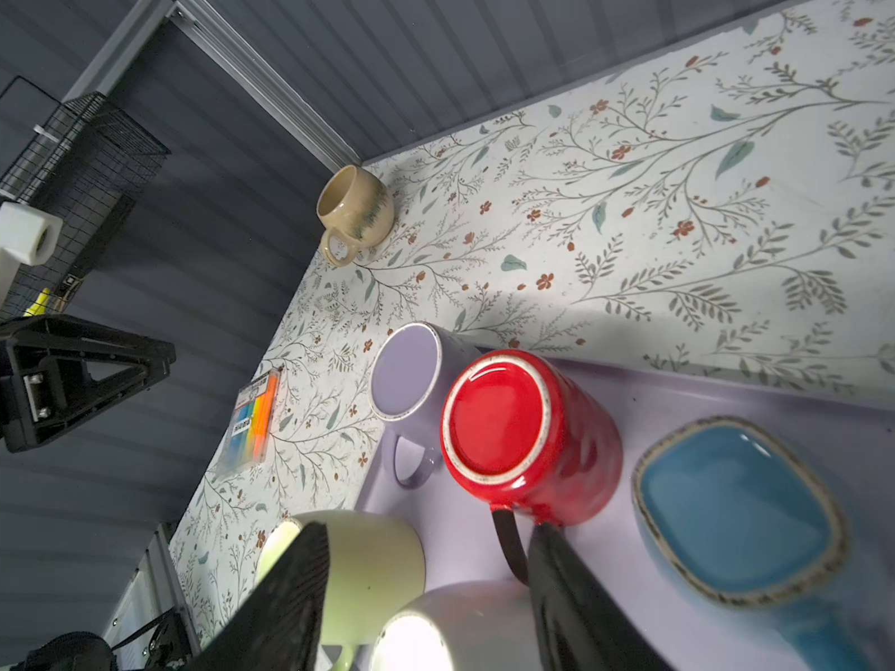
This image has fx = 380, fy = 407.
Horizontally speaking, is the red mug @ (x=532, y=450) between the blue mug @ (x=752, y=534) and the left edge of the image? Yes
If this photo were rotated 180 degrees, would the blue mug @ (x=752, y=534) end up to the right or left of the red mug @ (x=532, y=450)? Left
